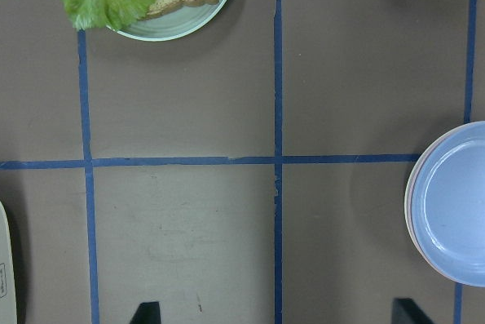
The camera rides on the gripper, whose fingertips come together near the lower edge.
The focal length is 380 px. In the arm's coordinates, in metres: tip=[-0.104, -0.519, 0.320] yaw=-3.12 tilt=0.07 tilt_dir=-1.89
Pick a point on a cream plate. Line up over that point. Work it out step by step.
Cream plate: pixel (175, 24)
Where the gripper would land: (250, 204)
Gap right in the picture ~ -0.087 m
Gap up in the picture ~ 0.224 m
Picture right, in the arm's axes = (cos(yaw), sin(yaw)) = (cos(-3.12), sin(-3.12)) = (-1.000, -0.022)
Picture up, in the arm's axes = (-sin(yaw), cos(yaw)) = (0.022, -1.000)
Move = gap right * picture right + gap up * picture up = -0.087 * (-1.000, -0.022) + 0.224 * (0.022, -1.000) = (0.092, -0.222) m
Goal = tip + move = (-0.104, -0.519) + (0.092, -0.222) = (-0.012, -0.741) m
Distance to move = sqrt(0.092**2 + (-0.222)**2) = 0.240 m
Lined up already (within 0.02 m)? 0.240 >= 0.02, so no
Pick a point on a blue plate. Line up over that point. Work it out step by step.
Blue plate: pixel (456, 197)
Where the gripper would land: (250, 204)
Gap right in the picture ~ 0.263 m
Gap up in the picture ~ 0.004 m
Picture right, in the arm's axes = (cos(yaw), sin(yaw)) = (cos(-3.12), sin(-3.12)) = (-1.000, -0.022)
Picture up, in the arm's axes = (-sin(yaw), cos(yaw)) = (0.022, -1.000)
Move = gap right * picture right + gap up * picture up = 0.263 * (-1.000, -0.022) + 0.004 * (0.022, -1.000) = (-0.263, -0.010) m
Goal = tip + move = (-0.104, -0.519) + (-0.263, -0.010) = (-0.367, -0.529) m
Distance to move = sqrt((-0.263)**2 + (-0.010)**2) = 0.263 m
Lined up already (within 0.02 m)? 0.263 >= 0.02, so no
